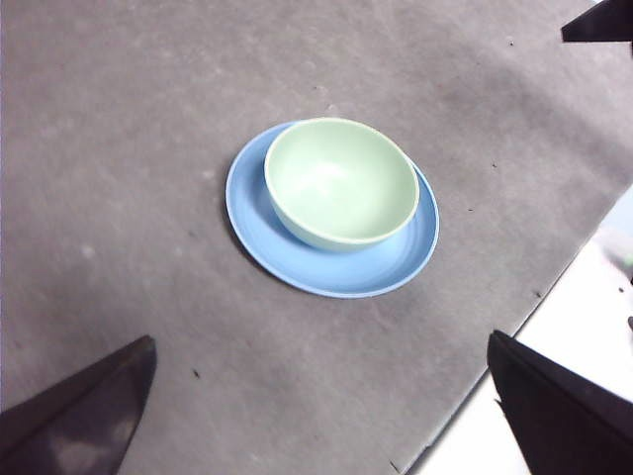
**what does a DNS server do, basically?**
It translates domain names into IP addresses.

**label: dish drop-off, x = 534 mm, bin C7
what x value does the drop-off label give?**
The label gives x as 534 mm.

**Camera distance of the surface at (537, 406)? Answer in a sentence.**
The depth is 9.6 centimeters.

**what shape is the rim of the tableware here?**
Round

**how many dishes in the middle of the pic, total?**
There are two dishes, a bowl and a plate.

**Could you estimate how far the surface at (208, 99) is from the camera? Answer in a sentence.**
The depth is 48.1 centimeters.

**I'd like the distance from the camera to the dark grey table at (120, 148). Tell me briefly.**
42.2 centimeters.

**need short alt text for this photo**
Pale green bowl on a blue plate

